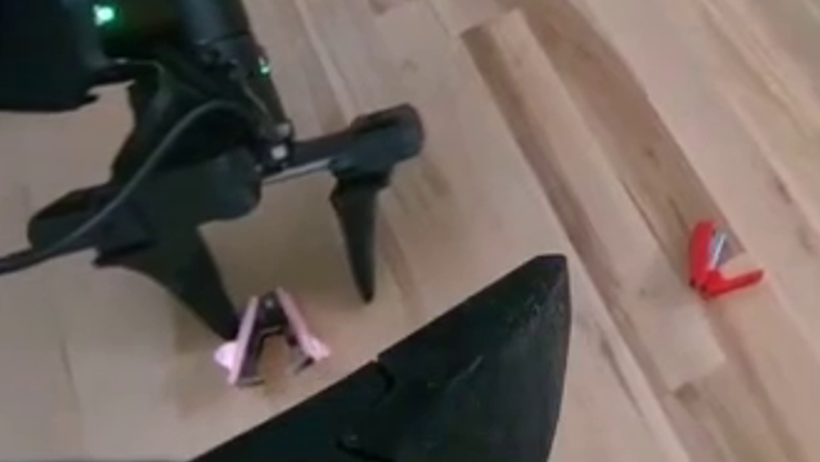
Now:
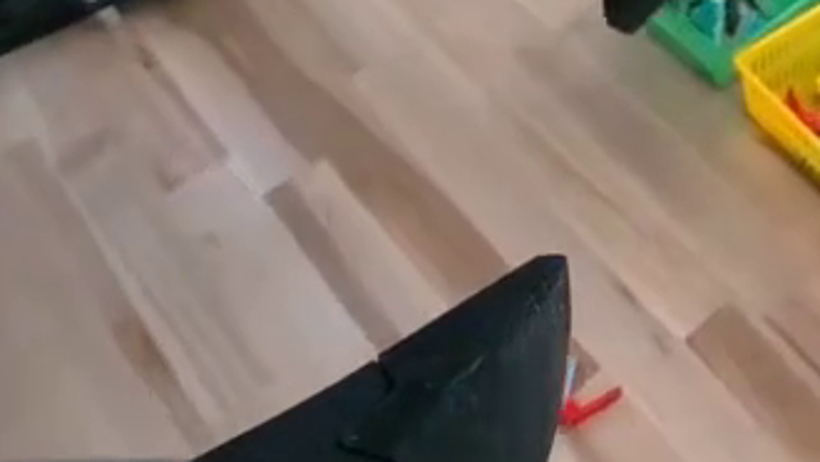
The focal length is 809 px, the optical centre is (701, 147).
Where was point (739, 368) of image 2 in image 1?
out of view
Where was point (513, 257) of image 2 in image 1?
[678, 132]
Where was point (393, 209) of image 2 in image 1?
[575, 68]
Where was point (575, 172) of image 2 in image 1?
[748, 66]
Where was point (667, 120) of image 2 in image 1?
out of view
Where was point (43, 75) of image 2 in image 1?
out of view
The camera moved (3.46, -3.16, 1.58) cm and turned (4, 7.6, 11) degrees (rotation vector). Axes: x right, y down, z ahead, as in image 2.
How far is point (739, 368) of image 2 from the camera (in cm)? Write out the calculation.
In image 1: out of view, so can't triangulate
Depth by eye ≈ 46.3 cm
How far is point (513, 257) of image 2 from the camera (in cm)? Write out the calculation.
In image 1: (678, 132)
Lens distortion: small
Corrected for the turn = (678, 132) rotated by (-4, -7.6, -11) degrees = (573, 204)
Parallax in x = 573 - 513 = 60 px
Pixels from centre = 573 - 701 = -128 px
Depth = (focal length * move right - pixels from centre * move ahead) / parallax = (809 * 3.46 - (-128) * 1.58) / 60 = (2799.14 - (-202.24)) / 60 = 3001.38 / 60 = 50.0 cm
